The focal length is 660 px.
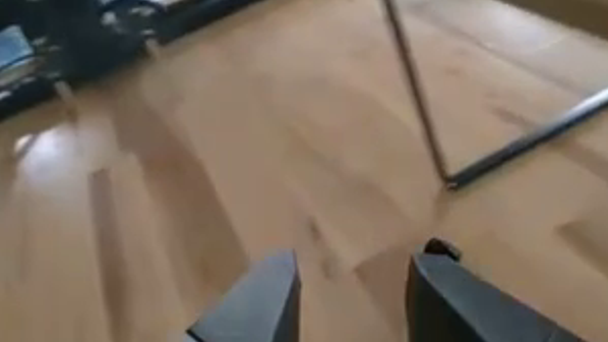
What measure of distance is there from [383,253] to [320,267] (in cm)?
3.5

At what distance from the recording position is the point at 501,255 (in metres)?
0.331

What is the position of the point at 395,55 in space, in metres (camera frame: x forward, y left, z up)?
(0.538, -0.074, 0.094)

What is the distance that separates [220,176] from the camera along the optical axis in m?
0.470

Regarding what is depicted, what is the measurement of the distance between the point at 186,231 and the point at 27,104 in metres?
0.386

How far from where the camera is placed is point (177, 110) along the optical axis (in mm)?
583

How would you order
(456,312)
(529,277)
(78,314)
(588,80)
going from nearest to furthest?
(456,312), (529,277), (78,314), (588,80)

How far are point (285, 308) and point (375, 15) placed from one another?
56.5 cm

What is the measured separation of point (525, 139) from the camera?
0.396 meters

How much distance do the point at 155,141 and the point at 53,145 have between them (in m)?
0.124

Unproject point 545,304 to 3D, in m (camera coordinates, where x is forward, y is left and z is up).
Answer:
(0.301, -0.110, -0.060)

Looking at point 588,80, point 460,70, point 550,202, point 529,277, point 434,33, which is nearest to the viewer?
point 529,277

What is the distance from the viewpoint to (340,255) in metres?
0.367

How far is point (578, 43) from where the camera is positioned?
0.469 m

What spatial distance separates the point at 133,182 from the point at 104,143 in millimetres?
92

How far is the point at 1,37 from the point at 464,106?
0.866 metres

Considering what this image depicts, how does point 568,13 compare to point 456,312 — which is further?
point 568,13

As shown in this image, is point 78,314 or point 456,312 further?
point 78,314

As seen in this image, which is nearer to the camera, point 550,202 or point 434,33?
point 550,202

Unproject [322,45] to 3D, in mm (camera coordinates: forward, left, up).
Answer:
(599, -17, 113)

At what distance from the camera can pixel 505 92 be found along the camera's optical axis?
44.7 centimetres

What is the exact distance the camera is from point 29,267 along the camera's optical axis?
0.449 m

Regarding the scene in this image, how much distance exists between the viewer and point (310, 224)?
396 millimetres
